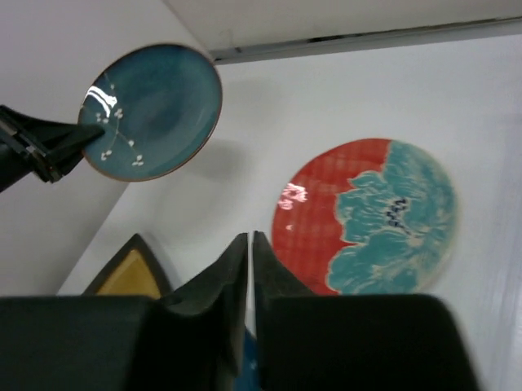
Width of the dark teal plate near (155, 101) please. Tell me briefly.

Roughly 8.4 inches.

